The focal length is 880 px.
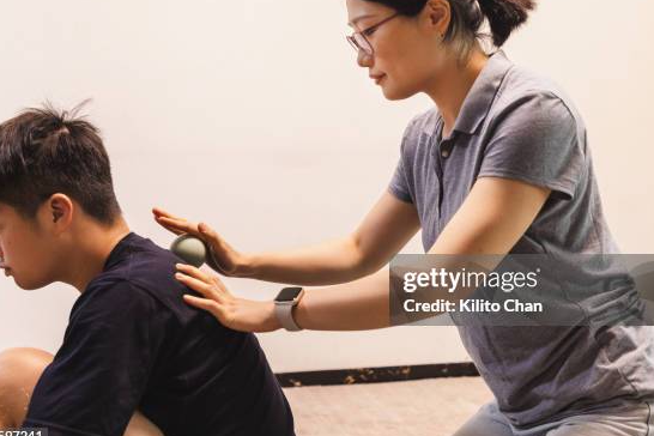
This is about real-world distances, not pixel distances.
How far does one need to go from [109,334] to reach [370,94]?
222 centimetres

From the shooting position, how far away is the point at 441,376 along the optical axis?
3.40m

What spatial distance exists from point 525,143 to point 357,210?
2129 mm

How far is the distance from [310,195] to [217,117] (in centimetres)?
44

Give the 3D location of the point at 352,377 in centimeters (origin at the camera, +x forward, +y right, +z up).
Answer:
(331, 10, -60)

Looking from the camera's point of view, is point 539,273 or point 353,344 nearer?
point 539,273

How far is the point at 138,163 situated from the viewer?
307cm

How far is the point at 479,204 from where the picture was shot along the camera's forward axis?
1150 millimetres

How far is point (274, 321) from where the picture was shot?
4.10 feet

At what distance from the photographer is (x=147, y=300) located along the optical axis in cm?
119

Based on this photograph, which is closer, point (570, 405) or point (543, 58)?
point (570, 405)

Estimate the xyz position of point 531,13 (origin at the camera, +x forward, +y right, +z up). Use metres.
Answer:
(3.26, 0.76, 0.76)

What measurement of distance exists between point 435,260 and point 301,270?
17.9 inches

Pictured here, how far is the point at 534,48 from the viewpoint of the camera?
3338mm

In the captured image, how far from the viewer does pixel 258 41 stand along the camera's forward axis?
3.12m

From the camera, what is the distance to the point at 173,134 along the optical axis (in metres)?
3.08

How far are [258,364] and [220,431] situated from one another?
0.12m

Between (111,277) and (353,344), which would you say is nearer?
(111,277)

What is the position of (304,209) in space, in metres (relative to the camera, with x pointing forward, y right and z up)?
(3.22, -0.08, 0.03)

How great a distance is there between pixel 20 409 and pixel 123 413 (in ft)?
0.82

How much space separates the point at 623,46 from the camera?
3.41 m
